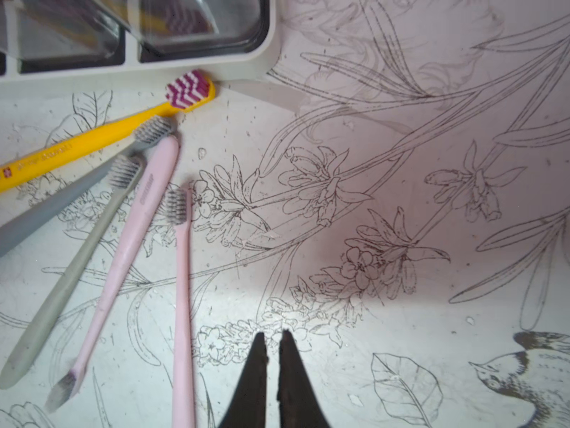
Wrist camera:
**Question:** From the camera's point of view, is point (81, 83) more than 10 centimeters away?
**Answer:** yes

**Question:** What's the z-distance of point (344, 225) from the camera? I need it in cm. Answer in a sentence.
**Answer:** In camera coordinates, point (344, 225) has a depth of 13.9 centimeters.

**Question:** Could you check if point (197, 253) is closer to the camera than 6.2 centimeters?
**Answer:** no

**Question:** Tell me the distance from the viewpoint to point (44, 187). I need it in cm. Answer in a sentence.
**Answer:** Relative to the camera, point (44, 187) sits at a depth of 15.4 centimeters.

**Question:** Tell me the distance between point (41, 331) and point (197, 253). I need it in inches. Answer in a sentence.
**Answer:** Point (41, 331) and point (197, 253) are 5.1 inches apart.

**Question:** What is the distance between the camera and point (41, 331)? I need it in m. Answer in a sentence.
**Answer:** In camera coordinates, point (41, 331) has a depth of 0.161 meters.

